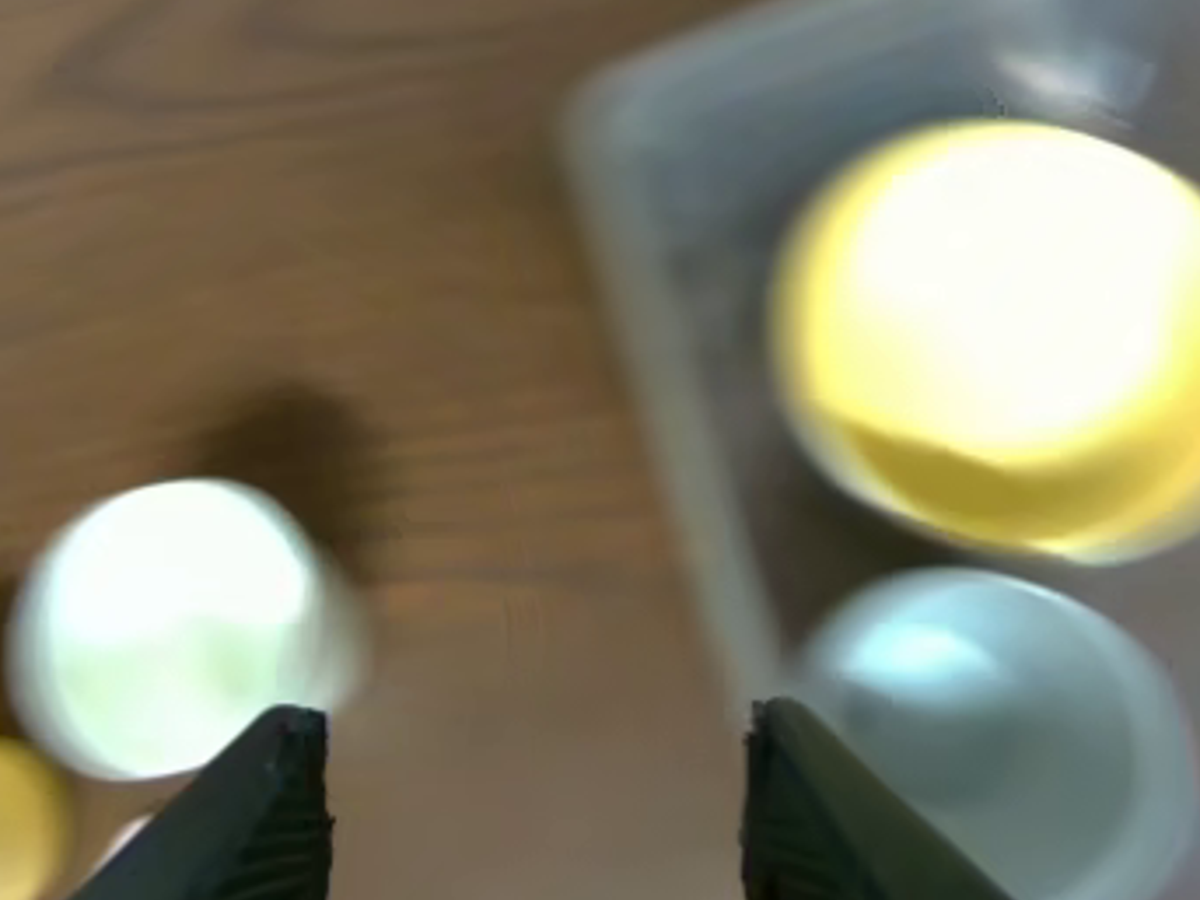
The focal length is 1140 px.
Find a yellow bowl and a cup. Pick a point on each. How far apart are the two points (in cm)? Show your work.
Yellow bowl: at (1033, 323), depth ~ 33.4 cm
Cup: at (995, 695), depth ~ 33.0 cm
Difference in the image plane ~ 10.9 cm
Depth difference = 33.4 - 33.0 = 0.4 cm
Straight-line distance = sqrt(difference in the image plane**2 + depth difference**2) = sqrt(10.9**2 + 0.4**2) = 10.9 cm
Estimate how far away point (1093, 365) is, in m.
0.33
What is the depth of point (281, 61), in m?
0.44
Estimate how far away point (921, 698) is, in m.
0.33
